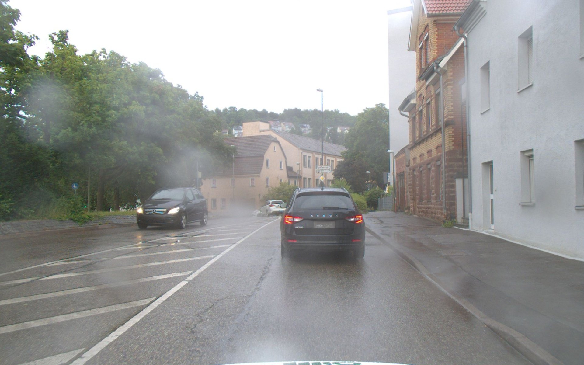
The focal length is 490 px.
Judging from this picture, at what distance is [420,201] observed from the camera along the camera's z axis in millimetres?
24474

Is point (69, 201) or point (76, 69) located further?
point (76, 69)

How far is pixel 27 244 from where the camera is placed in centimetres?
1309

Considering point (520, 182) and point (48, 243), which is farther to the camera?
point (48, 243)

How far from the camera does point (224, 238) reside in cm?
1447

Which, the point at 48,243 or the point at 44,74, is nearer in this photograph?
the point at 48,243

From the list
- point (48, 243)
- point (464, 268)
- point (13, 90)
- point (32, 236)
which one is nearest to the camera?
point (464, 268)

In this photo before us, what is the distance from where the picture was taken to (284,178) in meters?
79.0

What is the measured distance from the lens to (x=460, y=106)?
61.5ft

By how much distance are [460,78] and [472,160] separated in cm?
452

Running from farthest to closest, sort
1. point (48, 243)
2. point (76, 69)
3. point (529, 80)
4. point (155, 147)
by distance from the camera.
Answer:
point (155, 147) > point (76, 69) > point (48, 243) > point (529, 80)

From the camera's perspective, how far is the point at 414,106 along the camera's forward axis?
26.0m

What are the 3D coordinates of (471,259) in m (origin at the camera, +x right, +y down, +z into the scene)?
(3.38, 1.48, 9.51)

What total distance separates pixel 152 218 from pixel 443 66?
40.0 ft

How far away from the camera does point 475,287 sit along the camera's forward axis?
24.1 ft

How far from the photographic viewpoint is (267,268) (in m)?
9.25

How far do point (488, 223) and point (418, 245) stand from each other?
334cm

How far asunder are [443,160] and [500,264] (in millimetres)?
10948

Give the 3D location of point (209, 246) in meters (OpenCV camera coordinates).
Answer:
(-2.24, 1.63, 12.62)

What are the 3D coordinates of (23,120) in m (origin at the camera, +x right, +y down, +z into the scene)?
(-9.00, -1.84, 16.17)

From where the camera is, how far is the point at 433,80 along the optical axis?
67.2 feet

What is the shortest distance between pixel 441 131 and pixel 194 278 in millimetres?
14697

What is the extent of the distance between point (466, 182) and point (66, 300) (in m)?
13.8
